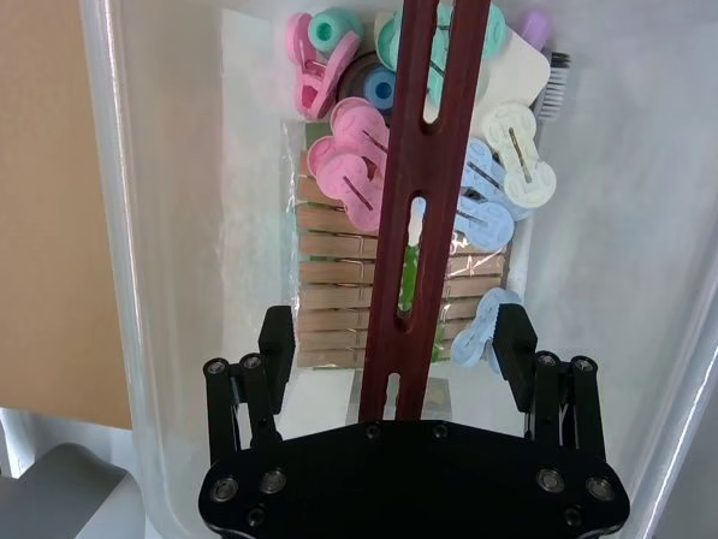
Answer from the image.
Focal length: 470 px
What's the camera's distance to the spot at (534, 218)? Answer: About 0.290 m
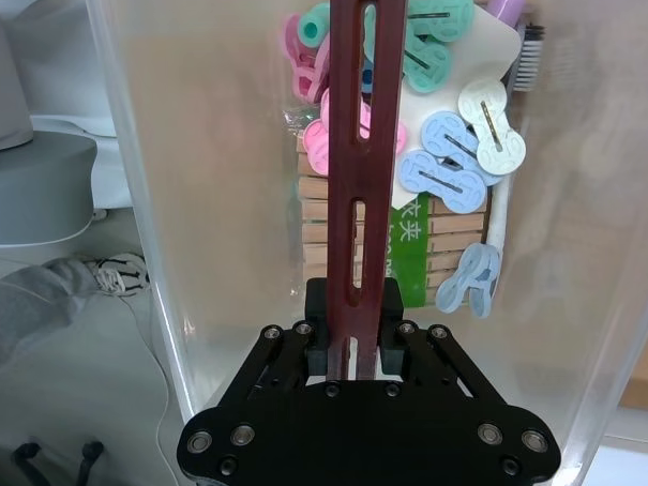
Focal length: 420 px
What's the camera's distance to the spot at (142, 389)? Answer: About 1.335 m
